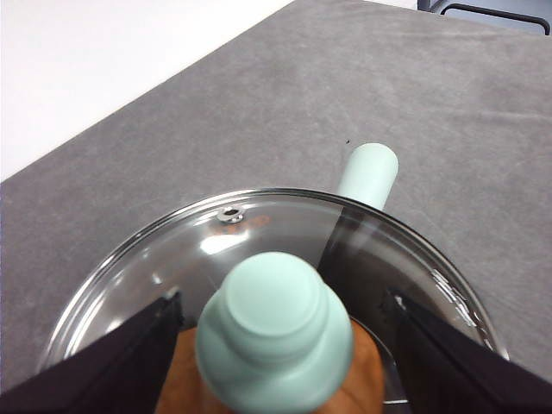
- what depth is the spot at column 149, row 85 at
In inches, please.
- 21.4 inches.
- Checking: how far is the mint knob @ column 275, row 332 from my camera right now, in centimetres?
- 10.4 centimetres.
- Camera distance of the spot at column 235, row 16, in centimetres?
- 62.5 centimetres.
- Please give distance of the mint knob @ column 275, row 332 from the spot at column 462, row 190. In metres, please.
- 0.335 metres.
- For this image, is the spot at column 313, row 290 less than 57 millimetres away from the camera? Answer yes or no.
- No.
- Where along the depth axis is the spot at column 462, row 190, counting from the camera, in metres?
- 0.384 metres.
